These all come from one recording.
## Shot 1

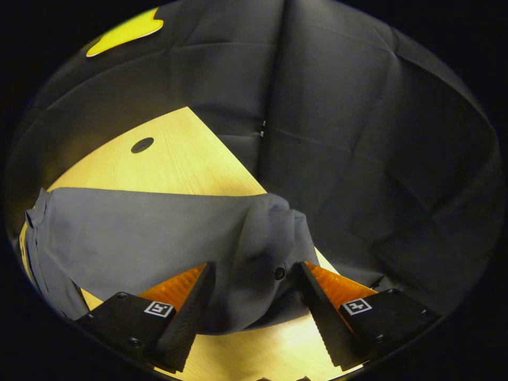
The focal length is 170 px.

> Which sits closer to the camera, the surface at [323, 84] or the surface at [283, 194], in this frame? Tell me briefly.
The surface at [323, 84], it seems.
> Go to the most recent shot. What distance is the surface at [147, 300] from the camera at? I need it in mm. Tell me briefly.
About 60 millimetres from the camera.
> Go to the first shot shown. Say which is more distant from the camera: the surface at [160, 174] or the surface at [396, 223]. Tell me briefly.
That would be the surface at [396, 223].
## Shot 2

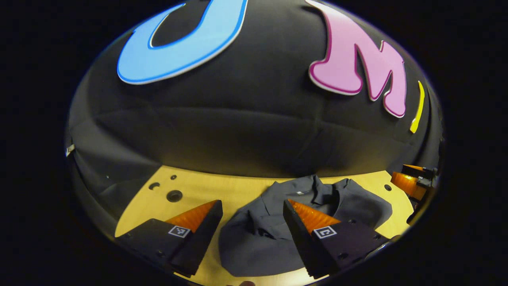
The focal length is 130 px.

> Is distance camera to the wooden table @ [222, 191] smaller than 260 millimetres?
No
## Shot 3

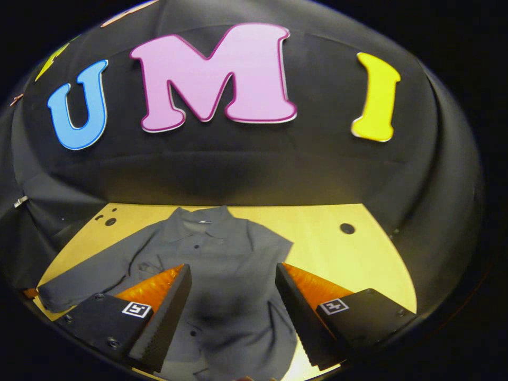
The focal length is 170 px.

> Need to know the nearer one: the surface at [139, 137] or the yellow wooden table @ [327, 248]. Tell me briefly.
The surface at [139, 137] is closer.
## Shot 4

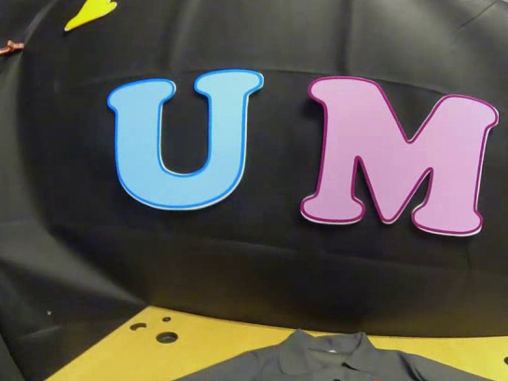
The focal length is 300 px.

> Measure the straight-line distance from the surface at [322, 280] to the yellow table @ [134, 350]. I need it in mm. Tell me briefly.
My estimate is 460 millimetres.
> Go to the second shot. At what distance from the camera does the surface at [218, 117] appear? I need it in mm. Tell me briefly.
228 millimetres from the camera.
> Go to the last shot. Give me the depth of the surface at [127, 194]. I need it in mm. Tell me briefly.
Somewhere near 638 millimetres.
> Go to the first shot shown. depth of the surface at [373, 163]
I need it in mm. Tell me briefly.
The depth is 395 millimetres.
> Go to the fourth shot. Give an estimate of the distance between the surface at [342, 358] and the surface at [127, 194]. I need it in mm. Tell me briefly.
~627 millimetres
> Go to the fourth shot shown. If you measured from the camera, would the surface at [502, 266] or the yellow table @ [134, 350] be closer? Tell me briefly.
The surface at [502, 266] is closer.
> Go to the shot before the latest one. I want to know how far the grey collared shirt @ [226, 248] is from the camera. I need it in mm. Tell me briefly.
Its depth is about 410 millimetres.
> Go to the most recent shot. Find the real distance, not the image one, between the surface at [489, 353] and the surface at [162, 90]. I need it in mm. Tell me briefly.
It comes to 997 millimetres.
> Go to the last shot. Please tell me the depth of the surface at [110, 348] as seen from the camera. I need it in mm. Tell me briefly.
Maybe 533 millimetres.
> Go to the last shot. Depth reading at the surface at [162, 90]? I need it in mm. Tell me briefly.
573 millimetres, roughly.
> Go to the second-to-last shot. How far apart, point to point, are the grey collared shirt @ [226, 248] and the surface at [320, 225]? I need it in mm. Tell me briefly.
That's roughly 299 millimetres.
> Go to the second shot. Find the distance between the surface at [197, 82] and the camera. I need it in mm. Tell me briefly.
The surface at [197, 82] sits about 175 millimetres away.
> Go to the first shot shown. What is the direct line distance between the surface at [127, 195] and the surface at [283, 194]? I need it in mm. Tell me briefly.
Close to 471 millimetres.
